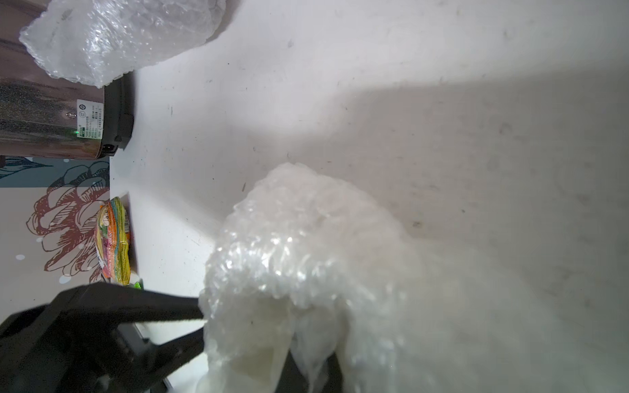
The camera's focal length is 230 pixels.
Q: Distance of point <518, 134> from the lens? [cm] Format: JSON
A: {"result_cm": 8.6}
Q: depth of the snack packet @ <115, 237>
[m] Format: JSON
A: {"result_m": 0.363}
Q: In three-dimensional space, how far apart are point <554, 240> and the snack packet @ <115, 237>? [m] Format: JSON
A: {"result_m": 0.497}
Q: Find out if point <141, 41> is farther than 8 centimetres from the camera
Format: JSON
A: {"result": true}
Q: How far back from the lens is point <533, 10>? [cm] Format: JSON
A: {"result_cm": 8.2}
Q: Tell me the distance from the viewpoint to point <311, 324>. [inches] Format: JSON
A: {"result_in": 3.0}
